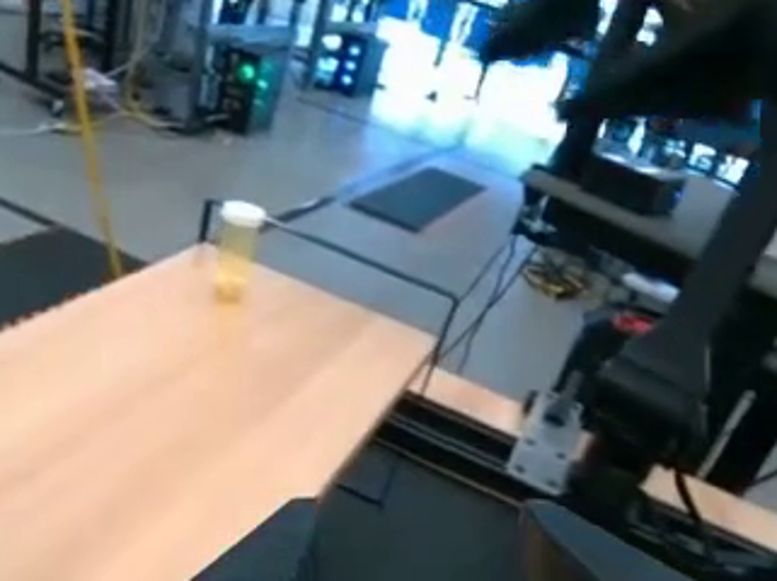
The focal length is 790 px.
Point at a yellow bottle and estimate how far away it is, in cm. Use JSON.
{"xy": [245, 216], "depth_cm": 49.6}
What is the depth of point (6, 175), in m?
3.265
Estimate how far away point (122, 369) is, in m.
0.420
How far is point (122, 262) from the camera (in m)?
2.866
